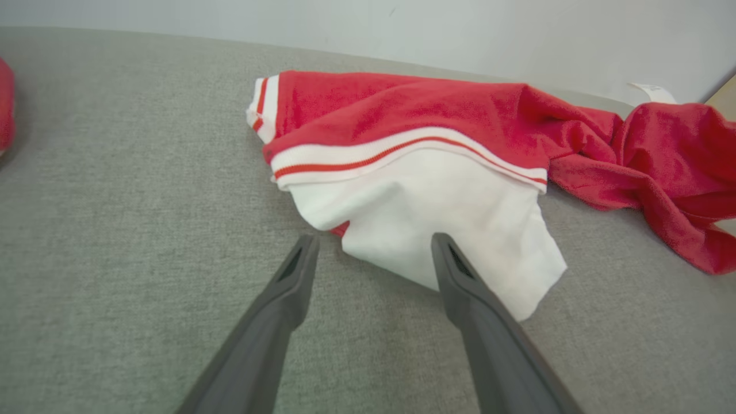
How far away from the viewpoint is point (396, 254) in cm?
11.7

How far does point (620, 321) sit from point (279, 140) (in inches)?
8.09

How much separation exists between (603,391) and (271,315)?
0.519 feet

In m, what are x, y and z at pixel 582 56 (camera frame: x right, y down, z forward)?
(0.592, -0.396, 0.757)

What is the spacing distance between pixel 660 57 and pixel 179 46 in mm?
1269

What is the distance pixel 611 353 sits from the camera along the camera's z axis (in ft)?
0.461

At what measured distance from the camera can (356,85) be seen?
0.181 meters

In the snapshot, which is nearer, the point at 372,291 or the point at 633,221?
the point at 372,291

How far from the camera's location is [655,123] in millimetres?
200

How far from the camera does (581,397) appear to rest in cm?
12.3

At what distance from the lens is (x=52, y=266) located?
0.106 m

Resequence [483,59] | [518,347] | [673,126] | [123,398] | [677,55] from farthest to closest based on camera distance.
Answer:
[677,55] > [483,59] > [673,126] > [123,398] > [518,347]

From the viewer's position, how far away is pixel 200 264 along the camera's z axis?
0.390 ft

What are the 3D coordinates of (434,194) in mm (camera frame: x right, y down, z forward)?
(29, -3, 118)

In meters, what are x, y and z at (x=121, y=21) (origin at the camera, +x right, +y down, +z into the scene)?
(-0.396, -0.292, 0.442)

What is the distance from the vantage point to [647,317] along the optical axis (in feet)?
0.526

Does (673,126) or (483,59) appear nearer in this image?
(673,126)

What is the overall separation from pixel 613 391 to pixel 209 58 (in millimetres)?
351

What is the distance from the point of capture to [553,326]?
0.463 ft

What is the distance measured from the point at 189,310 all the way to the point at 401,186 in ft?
0.309

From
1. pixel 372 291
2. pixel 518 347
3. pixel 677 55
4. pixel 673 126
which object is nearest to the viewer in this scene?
pixel 518 347

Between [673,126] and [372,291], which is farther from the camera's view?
[673,126]

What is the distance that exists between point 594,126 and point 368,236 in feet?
0.619
